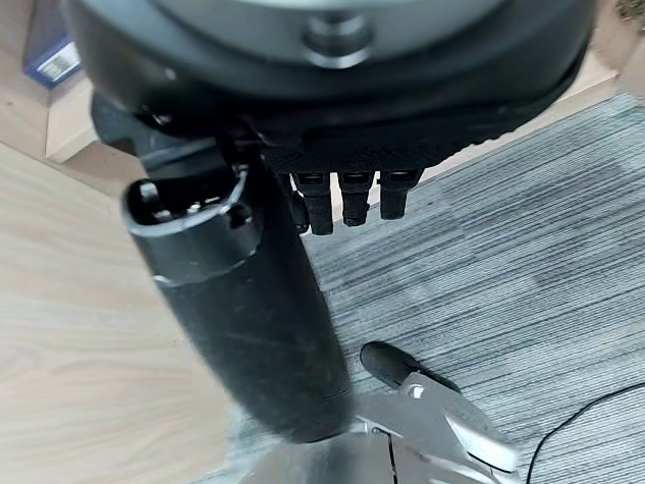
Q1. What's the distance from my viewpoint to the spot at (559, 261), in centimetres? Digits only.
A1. 55.6

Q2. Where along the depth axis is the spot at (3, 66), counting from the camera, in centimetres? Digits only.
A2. 40.4

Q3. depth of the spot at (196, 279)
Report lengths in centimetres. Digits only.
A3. 6.1

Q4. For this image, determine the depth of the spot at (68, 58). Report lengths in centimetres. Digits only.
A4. 40.3

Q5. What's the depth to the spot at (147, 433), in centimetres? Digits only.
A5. 45.7

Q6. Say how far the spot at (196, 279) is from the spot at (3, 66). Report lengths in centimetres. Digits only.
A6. 57.3

